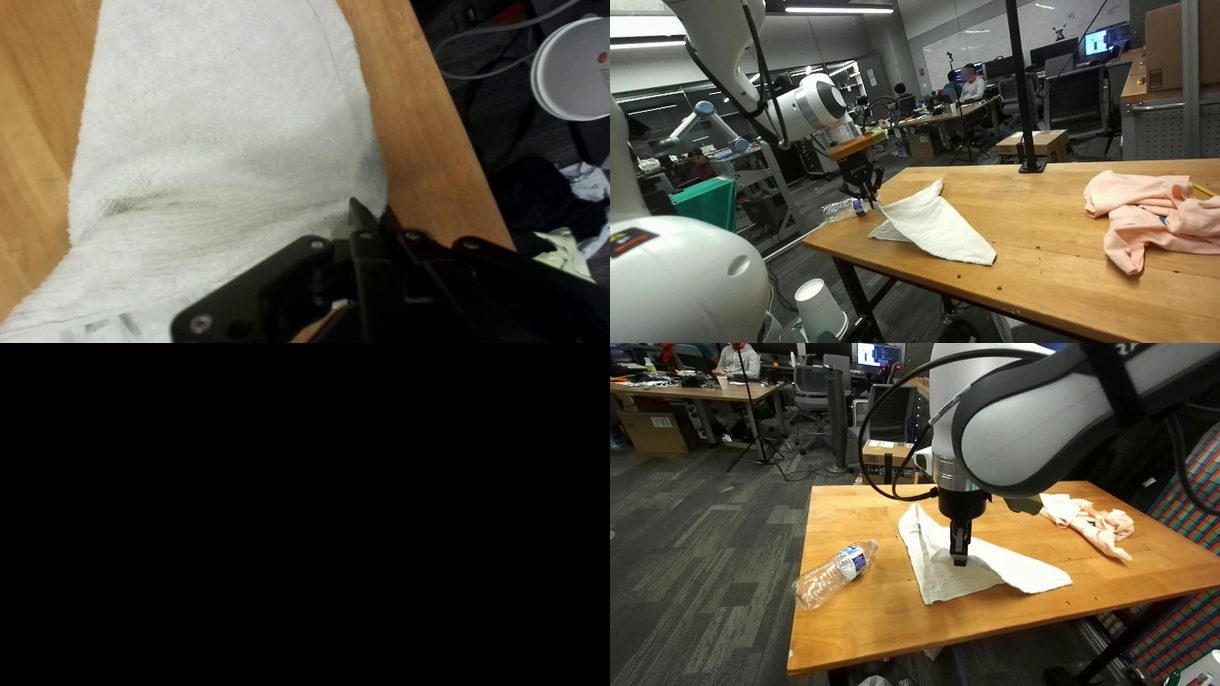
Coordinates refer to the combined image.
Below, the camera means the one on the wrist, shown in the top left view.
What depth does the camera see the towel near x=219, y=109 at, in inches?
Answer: It's about 9.8 inches away.
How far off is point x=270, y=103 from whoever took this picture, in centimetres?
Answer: Estimated at 24.9 centimetres.
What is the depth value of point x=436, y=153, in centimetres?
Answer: Approximately 25.5 centimetres.
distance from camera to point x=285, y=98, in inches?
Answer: 9.8 inches or so.
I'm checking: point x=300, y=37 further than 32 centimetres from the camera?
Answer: no
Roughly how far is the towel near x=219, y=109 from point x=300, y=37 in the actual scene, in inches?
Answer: Approximately 3.0 inches.
